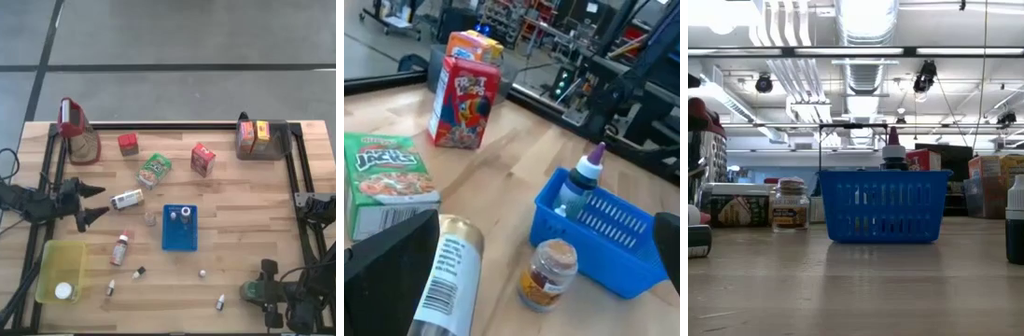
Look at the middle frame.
Q: After going 32 cm forward, am I still short of the small spice jar near (x=546, y=271)? Format: JSON
A: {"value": false}
Q: Along the gripper frame's vertical axis, how far is the small spice jar near (x=546, y=271) from where the gripper points, in centimeters? No need to be exact. Format: JSON Count up as positive.
A: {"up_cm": -13}
Q: tool tip to the green carton near (x=387, y=182), distance please
Report lengths in centimeters. No need to be exact. Format: JSON
A: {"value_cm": 25}
Q: Robot self-check: advance 50 cm in gripper direction; still short of the red cereal box near (x=464, y=103)? Format: JSON
A: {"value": false}
Q: Question for the scene: gripper goes 6 cm ahead in its facing direction — is the white can near (x=448, y=271) still beyond it? Format: JSON
A: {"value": true}
Q: Right or left: which way to slide the gripper toward the red cereal box near (x=464, y=103)? Format: JSON
A: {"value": "left"}
Q: If I'm looking through this camera, how far away is the blue basket near (x=611, y=233), in centimeters? No need to be exact. Format: JSON
A: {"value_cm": 46}
Q: Sideways, where's the white can near (x=448, y=271) compared to the fingertips, in centimeters? No need to be exact. Format: JSON Count right as positive.
A: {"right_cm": -6}
